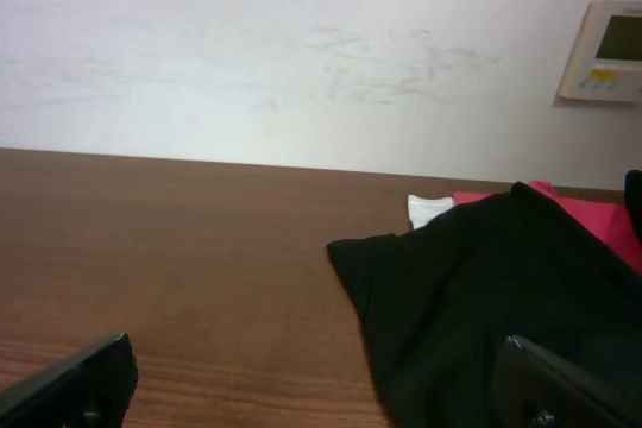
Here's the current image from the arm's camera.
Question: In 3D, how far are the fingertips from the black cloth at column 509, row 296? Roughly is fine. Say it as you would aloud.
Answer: Three hundred seventeen millimetres

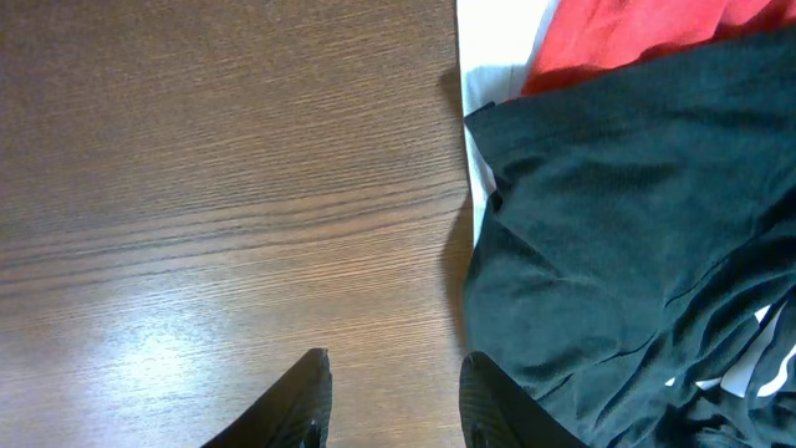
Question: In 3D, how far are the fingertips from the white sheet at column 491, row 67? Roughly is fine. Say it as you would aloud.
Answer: One hundred sixty-four millimetres

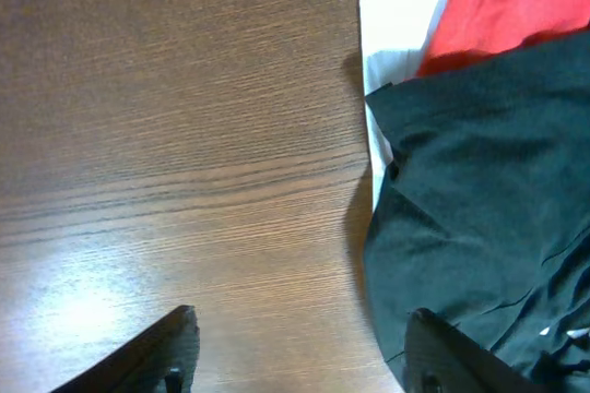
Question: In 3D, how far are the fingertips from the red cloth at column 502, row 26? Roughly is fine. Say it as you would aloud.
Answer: One hundred eighty-five millimetres

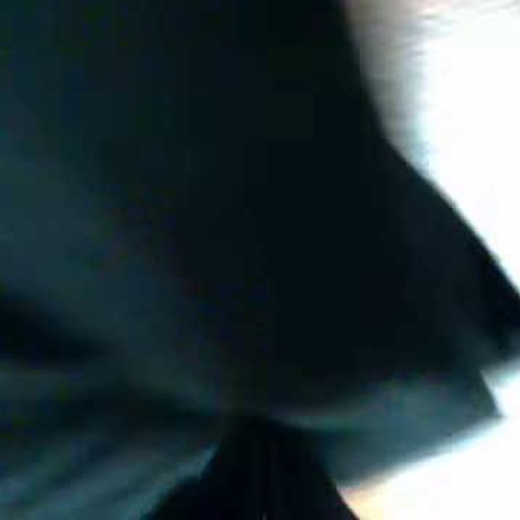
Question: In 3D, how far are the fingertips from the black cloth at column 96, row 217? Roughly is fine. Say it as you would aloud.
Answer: Fifty-four millimetres

